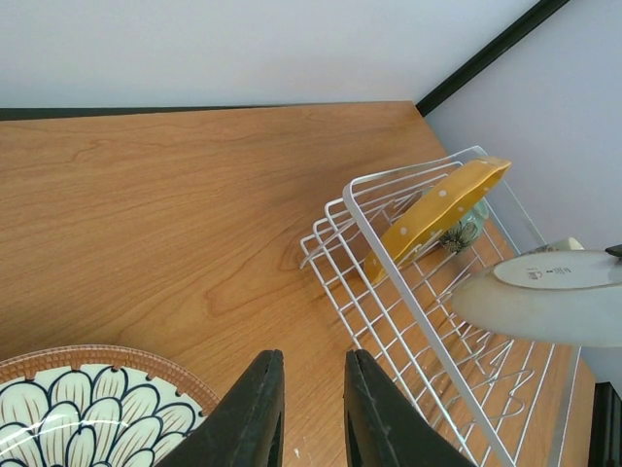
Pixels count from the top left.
How far apart, point to point, are the spot at <489, 301> and the spot at <483, 60>, in centimetres? Return JSON. -> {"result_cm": 65.4}
Say which is more distant from the camera: the spot at <365, 368> or the spot at <489, 301>. Return JSON. -> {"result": "spot at <489, 301>"}
whats closer to the camera the spot at <180, 78> or the spot at <518, 61>
Return JSON. -> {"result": "spot at <180, 78>"}
